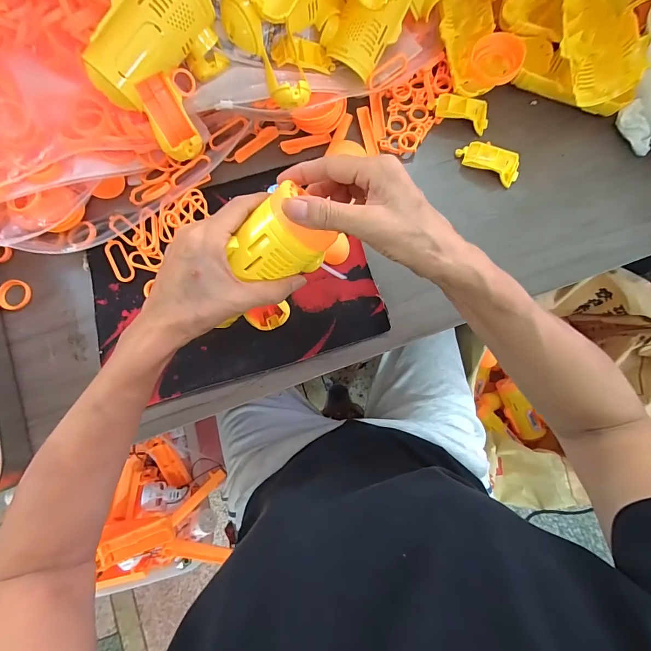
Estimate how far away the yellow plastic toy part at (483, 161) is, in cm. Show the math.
Edges: (456, 149), (516, 180)
Physical size: about 8.0 cm
Size in pixels = sqrt((516 - 456)^2 + (180 - 149)^2) = 68 px
Focal length: about 340 px
Distance from the camera = focal length * physical size / size in pixels = 340 * 8.0 / 68 = 40.0 cm
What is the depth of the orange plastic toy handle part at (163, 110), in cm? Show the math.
Edges: (149, 77), (183, 142)
Physical size: about 7.8 cm
Size in pixels = sqrt((183 - 149)^2 + (142 - 77)^2) = 73 px
Distance from the camera = focal length * physical size / size in pixels = 340 * 7.8 / 73 = 36.3 cm
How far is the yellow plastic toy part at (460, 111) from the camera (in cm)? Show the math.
Edges: (434, 100), (487, 124)
Physical size: about 7.1 cm
Size in pixels = sqrt((487 - 434)^2 + (124 - 100)^2) = 58 px
Distance from the camera = focal length * physical size / size in pixels = 340 * 7.1 / 58 = 41.6 cm
